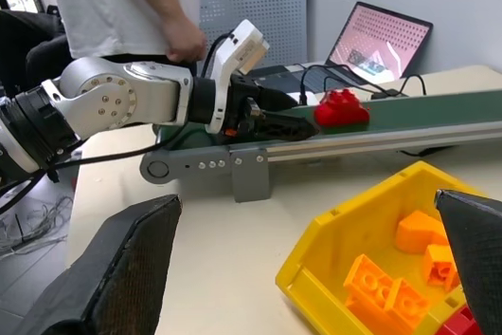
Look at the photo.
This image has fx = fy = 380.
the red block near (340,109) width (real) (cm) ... 5.5
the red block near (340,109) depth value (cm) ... 43.4
